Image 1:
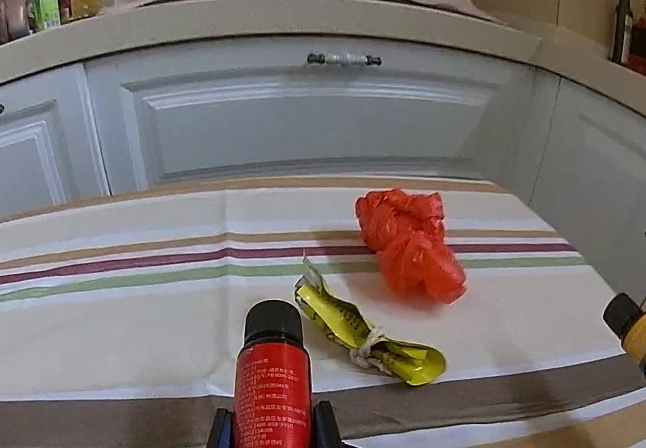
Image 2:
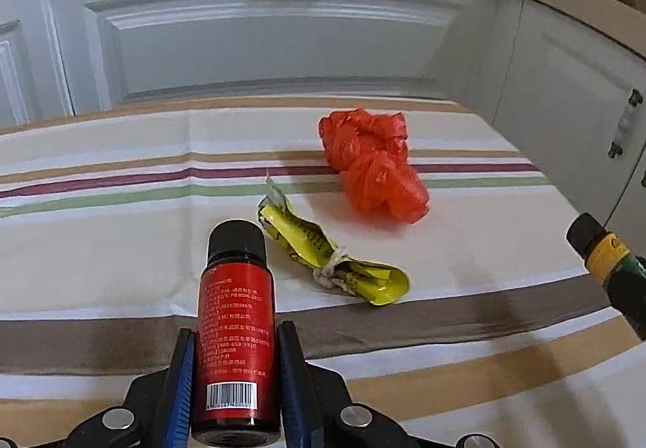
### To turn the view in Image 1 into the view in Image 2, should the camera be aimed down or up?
Down

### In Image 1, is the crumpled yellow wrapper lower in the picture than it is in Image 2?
Yes

